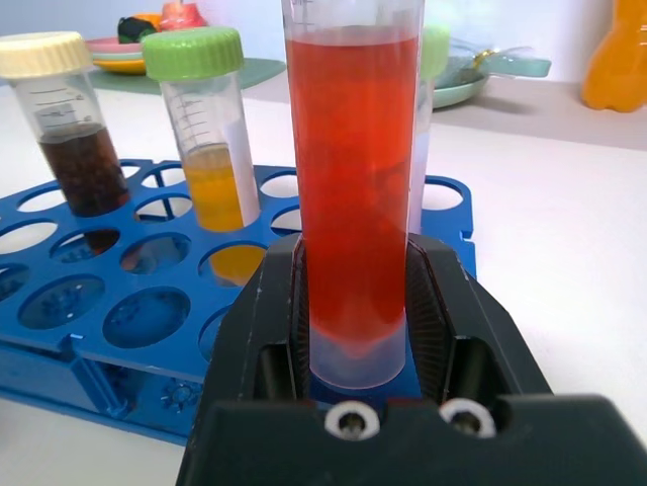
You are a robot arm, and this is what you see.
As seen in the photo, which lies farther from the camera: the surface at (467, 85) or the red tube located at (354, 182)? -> the surface at (467, 85)
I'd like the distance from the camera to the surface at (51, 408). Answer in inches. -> roughly 5.8 in
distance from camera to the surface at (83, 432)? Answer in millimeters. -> roughly 142 mm
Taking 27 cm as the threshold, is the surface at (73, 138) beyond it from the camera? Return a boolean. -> false
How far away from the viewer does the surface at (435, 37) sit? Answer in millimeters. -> roughly 113 mm
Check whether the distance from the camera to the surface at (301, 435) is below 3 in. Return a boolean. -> true
